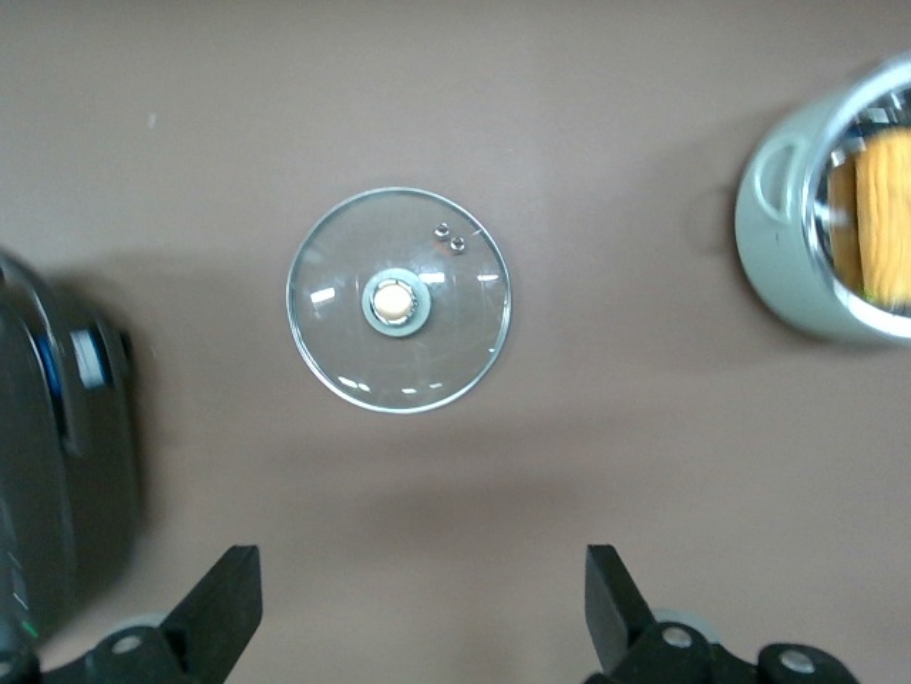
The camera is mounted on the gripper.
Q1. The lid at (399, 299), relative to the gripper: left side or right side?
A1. left

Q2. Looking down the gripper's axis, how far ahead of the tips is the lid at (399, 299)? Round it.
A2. 0.39 meters

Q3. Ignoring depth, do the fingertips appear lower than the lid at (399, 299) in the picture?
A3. yes

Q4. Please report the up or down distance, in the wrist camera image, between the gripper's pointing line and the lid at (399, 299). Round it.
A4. up by 0.08 meters

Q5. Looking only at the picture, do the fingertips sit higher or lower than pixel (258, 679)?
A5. higher

